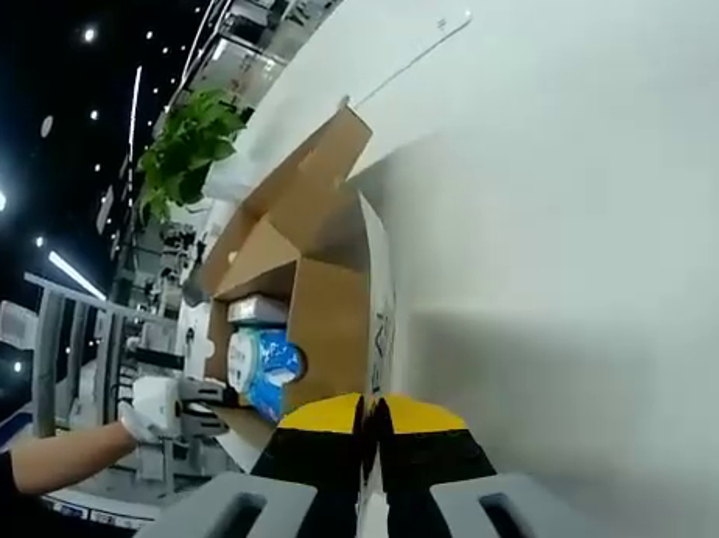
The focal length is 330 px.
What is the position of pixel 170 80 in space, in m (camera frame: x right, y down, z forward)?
(-3.610, -3.510, 4.676)

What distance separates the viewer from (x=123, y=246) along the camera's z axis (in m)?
4.874

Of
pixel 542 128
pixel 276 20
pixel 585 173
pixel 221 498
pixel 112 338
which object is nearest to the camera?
pixel 221 498

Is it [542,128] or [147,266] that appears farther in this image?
[147,266]

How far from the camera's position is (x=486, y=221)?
0.756 ft

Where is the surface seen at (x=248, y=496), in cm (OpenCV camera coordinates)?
(-2.5, 5.1, 5.7)

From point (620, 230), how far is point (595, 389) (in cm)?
9.2

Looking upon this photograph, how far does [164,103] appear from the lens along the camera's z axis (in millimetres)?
4852

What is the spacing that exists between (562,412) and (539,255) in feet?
0.329

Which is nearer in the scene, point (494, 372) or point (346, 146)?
point (494, 372)

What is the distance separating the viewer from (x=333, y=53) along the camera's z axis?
2.103 feet

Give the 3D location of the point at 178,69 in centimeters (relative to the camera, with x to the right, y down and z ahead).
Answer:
(-346.9, -372.3, 465.2)

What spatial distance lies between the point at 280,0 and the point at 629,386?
19.800 feet

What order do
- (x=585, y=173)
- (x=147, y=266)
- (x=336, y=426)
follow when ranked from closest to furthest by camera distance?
1. (x=336, y=426)
2. (x=585, y=173)
3. (x=147, y=266)

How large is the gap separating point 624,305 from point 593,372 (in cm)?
4.1

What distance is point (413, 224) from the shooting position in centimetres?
29.5

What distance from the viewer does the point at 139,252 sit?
16.611 feet

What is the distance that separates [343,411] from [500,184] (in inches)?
7.90

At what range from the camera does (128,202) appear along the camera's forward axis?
4888 mm

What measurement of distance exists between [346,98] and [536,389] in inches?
19.87

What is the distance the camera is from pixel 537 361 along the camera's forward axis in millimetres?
173

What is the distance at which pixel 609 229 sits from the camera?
15.1 centimetres

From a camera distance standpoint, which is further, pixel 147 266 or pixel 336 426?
pixel 147 266
